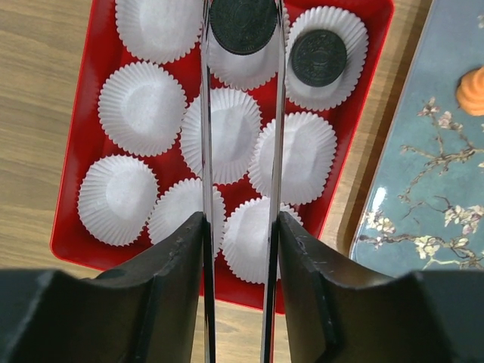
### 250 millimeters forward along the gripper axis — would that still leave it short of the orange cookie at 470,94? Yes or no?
No.

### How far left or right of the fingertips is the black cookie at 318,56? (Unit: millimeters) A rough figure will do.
Right by 65 millimeters.

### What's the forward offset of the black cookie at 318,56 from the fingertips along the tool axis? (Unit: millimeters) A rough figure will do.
Roughly 157 millimeters.

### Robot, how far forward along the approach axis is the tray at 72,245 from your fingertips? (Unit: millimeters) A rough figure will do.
Roughly 33 millimeters.

